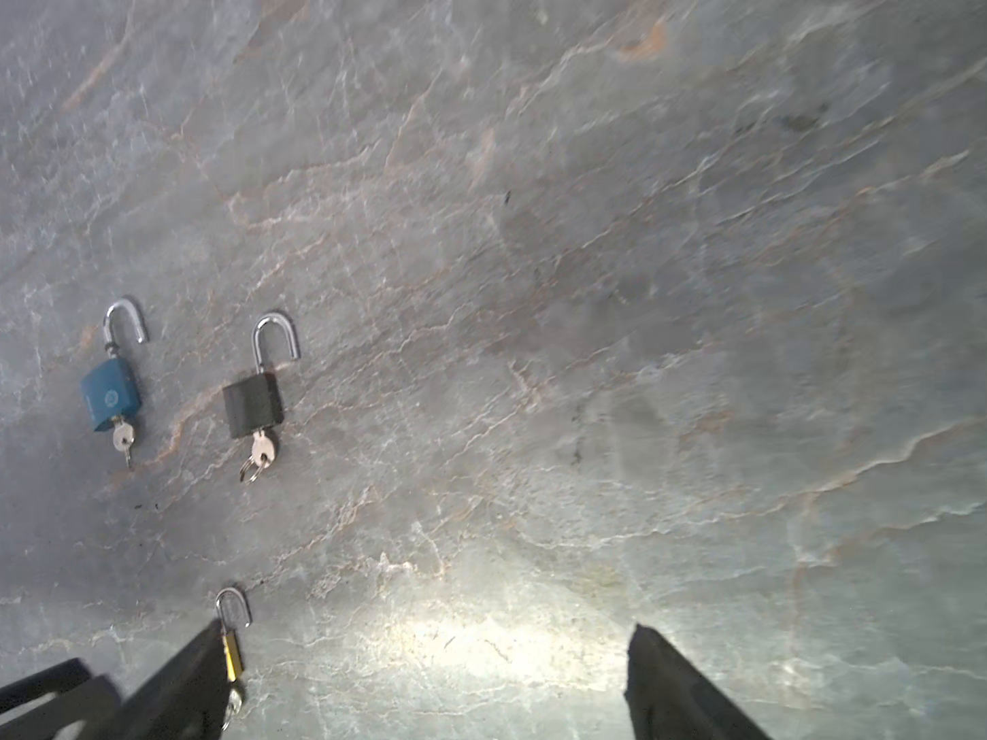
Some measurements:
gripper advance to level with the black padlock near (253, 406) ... 0.165 m.
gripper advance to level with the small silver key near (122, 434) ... 0.200 m.
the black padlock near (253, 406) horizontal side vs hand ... Left.
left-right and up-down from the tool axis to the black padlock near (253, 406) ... 0.094 m to the left / 0.034 m down.
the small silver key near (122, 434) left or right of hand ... Left.
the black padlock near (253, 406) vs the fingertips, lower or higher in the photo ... Higher.
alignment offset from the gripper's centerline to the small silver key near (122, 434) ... 0.199 m to the left / 0.072 m down.
